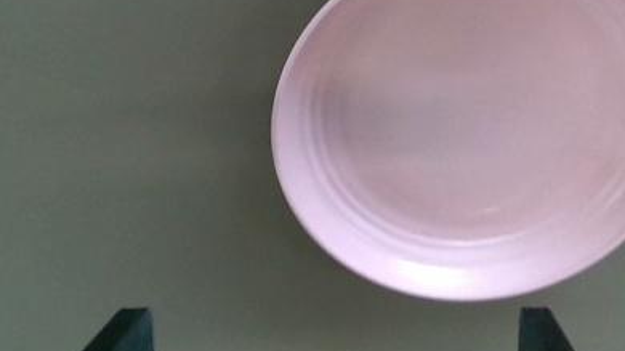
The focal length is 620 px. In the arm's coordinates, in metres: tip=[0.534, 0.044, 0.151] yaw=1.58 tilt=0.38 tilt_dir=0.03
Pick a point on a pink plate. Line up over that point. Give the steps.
Pink plate: pixel (479, 111)
Spot straight below the gripper: (350, 74)
Gap right in the picture ≈ 0.065 m
Gap up in the picture ≈ -0.023 m
Picture right, in the arm's axes = (cos(yaw), sin(yaw)) = (cos(1.58), sin(1.58)) = (-0.009, 1.000)
Picture up, in the arm's axes = (-sin(yaw), cos(yaw)) = (-1.000, -0.009)
Move = gap right × picture right + gap up × picture up = 0.065 × (-0.009, 1.000) + (-0.023) × (-1.000, -0.009) = (0.022, 0.065) m
Target = tip + move = (0.534, 0.044) + (0.022, 0.065) = (0.556, 0.109) m
Distance to move = √(0.022² + 0.065²) = 0.069 m
Lined up already (within 0.02 m)? 0.069 ≥ 0.02, so no
